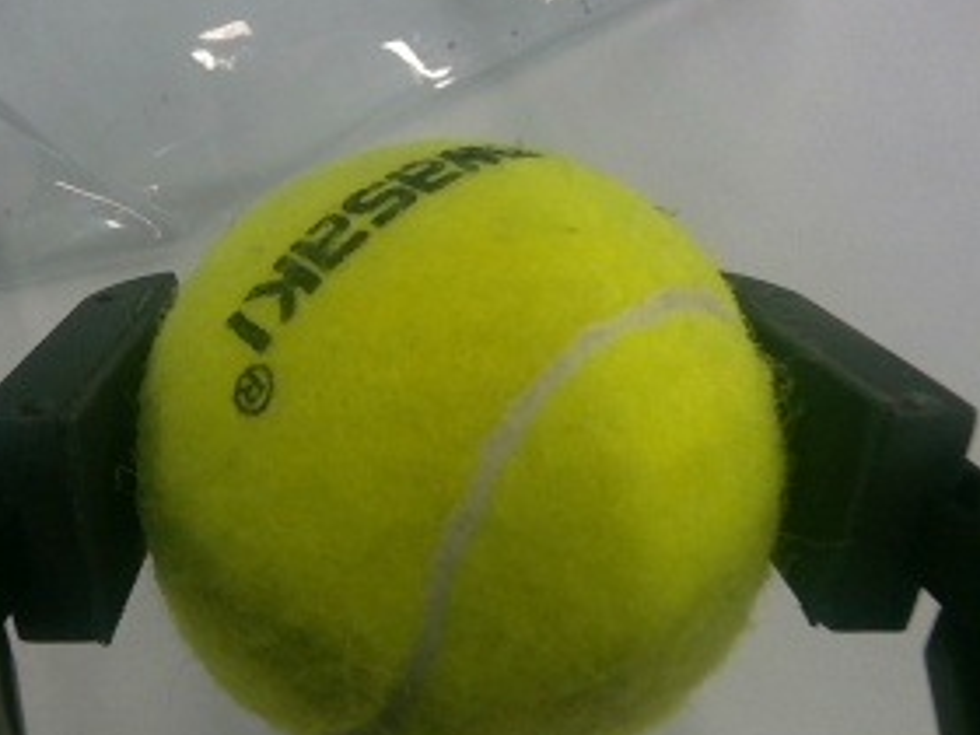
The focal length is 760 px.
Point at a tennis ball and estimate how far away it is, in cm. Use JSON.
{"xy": [460, 453], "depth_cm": 6.2}
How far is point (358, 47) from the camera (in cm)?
18.7
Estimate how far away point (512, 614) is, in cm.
6.2
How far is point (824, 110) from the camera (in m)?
0.175
